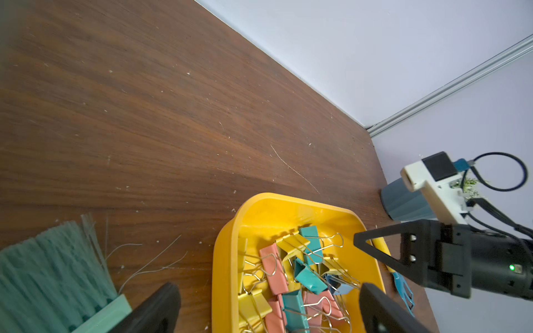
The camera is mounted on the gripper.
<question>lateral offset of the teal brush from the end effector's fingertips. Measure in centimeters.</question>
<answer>Left 13.9 cm</answer>
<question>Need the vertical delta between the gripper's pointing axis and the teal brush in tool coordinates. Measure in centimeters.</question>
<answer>Down 3.0 cm</answer>
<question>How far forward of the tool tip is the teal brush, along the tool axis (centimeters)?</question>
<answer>1.7 cm</answer>
